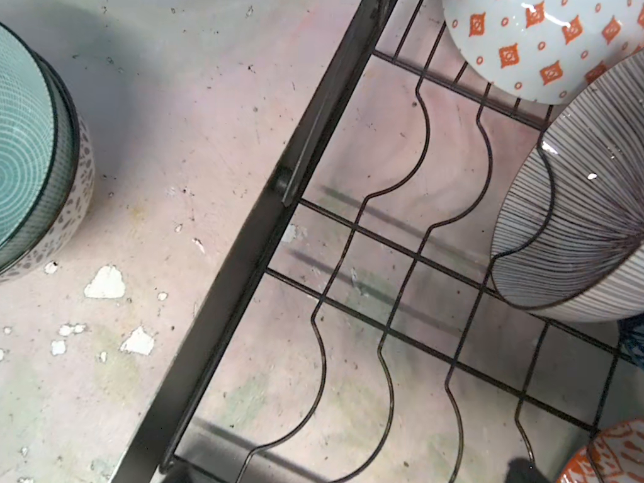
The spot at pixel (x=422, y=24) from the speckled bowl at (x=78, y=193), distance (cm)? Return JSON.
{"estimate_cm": 21.5}
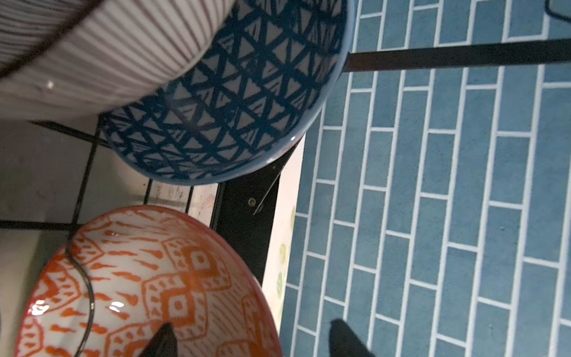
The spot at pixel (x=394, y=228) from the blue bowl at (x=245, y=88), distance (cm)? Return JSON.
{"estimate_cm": 38.3}
